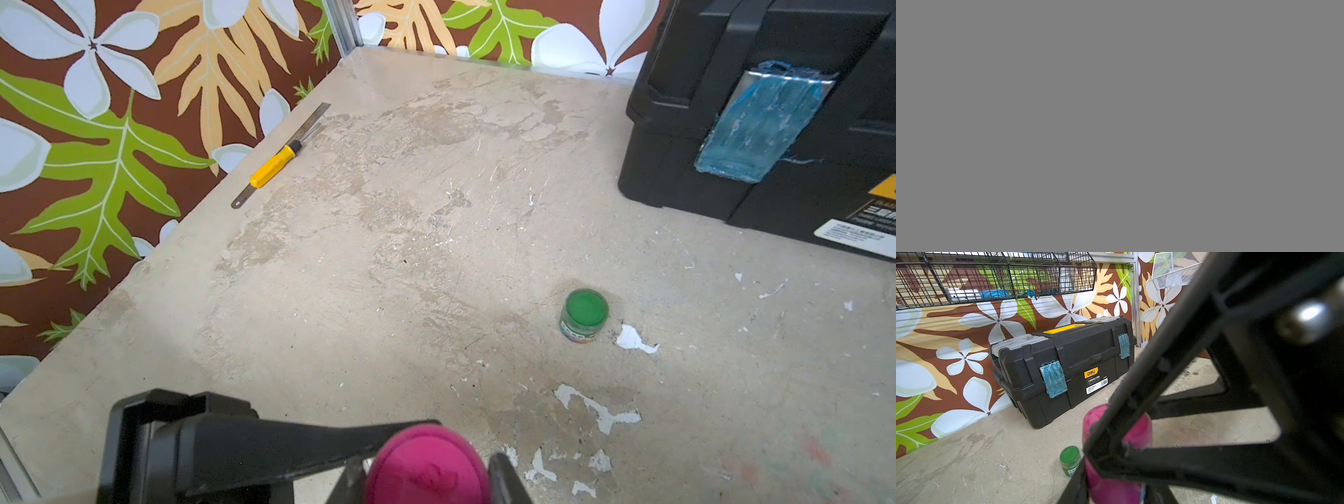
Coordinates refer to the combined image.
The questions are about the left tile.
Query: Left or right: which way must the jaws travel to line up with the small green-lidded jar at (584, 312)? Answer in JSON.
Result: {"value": "right"}
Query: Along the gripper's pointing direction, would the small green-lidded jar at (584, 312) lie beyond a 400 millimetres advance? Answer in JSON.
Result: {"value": false}
